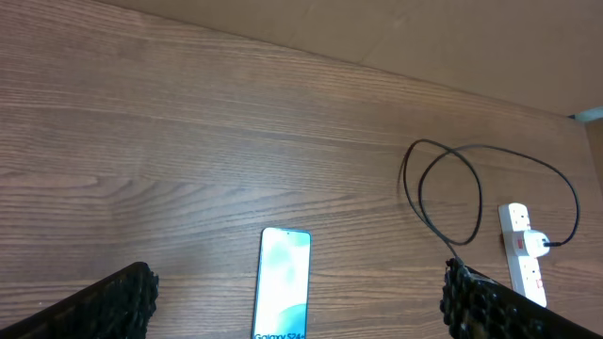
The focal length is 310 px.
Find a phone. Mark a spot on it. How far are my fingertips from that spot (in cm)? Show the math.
Where the fingertips would meet: pixel (299, 278), depth ≈ 9.5 cm
Phone: pixel (284, 271), depth ≈ 43.6 cm
Ahead = object depth - fingertip depth = 43.6 - 9.5 = 34.1 cm
Right of the fingertips ≈ -2.5 cm
Down from the fingertips ≈ 11.1 cm
Straight-line distance = √(ahead² + right² + down²) = √(34.1² + (-2.5)² + 11.1²) = 35.9 cm
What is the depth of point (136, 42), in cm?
44.2
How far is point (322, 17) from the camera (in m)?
0.48
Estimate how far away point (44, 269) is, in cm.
34.3
